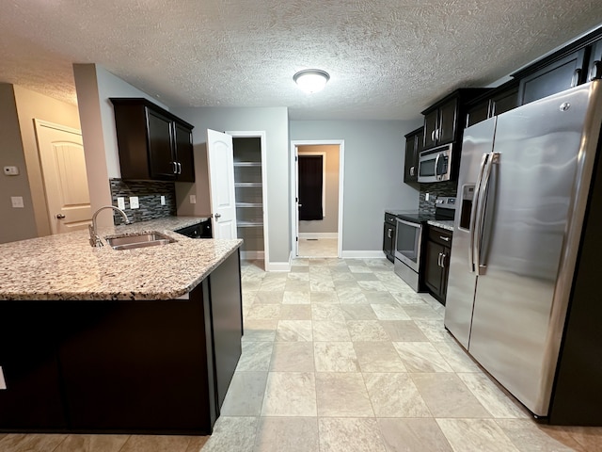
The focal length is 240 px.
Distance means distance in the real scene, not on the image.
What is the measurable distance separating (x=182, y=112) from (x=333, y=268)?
3.18 metres

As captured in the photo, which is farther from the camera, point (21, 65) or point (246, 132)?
point (246, 132)

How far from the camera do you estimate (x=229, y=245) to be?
5.04ft

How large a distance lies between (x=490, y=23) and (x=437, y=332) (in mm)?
2332

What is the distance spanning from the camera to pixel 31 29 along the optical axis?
1.65 meters

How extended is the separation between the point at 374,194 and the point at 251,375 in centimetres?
340

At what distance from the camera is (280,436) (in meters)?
1.21

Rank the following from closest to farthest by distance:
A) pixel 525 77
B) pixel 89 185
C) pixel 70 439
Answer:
pixel 70 439 → pixel 525 77 → pixel 89 185

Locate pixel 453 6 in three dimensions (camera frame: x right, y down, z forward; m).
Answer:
(0.92, -1.32, 1.43)

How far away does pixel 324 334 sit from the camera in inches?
81.0

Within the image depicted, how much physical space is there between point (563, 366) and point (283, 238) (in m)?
2.95

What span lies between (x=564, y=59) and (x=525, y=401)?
2.15 metres

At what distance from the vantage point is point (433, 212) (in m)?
3.66

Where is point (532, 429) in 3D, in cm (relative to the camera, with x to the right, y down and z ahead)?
(121, 106, 124)

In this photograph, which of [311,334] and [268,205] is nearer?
[311,334]

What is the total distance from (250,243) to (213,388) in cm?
326

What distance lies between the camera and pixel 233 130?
337 cm

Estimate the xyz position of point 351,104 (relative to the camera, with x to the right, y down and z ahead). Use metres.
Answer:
(0.67, -1.62, 3.15)

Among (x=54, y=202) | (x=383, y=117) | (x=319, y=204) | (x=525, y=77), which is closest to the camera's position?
(x=525, y=77)

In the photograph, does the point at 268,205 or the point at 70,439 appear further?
the point at 268,205

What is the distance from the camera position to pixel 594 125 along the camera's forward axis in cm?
102

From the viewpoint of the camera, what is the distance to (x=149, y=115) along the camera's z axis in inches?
96.1

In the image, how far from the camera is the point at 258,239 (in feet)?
14.4
